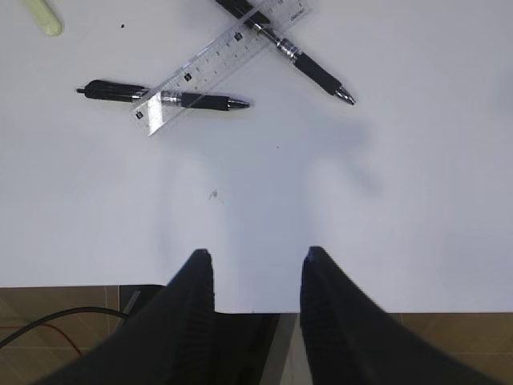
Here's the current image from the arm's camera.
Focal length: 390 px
is the gripper right of the ruler seen at (220, 60)
(a) No (b) Yes
Answer: (b)
Find the depth of the ruler seen at (220, 60).
(a) 139 mm (b) 304 mm (c) 663 mm
Answer: (b)
tell me up or down in the wrist image to point at the ruler seen at (220, 60)
(a) down (b) up
Answer: (b)
